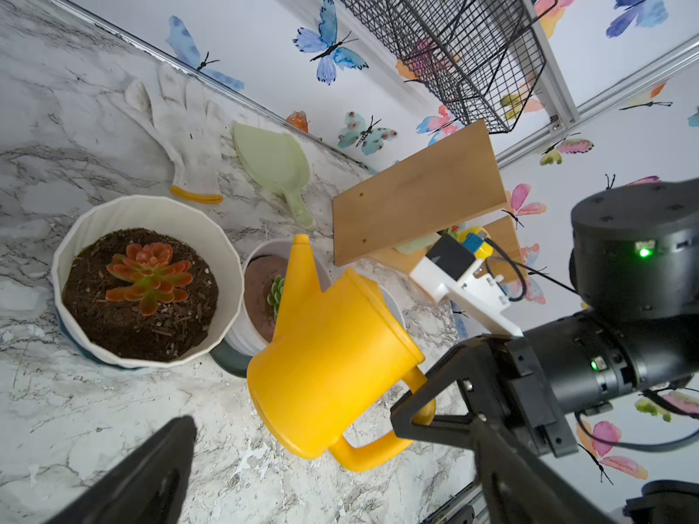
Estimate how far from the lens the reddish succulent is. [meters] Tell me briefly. Close to 0.244 m.
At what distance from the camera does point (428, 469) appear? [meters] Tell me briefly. The camera is 0.578 m from point (428, 469).
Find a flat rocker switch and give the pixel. I can't tell, because I don't see any flat rocker switch.
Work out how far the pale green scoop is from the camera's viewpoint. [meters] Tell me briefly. Roughly 0.534 m.
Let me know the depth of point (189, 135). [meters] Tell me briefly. The depth is 0.425 m.
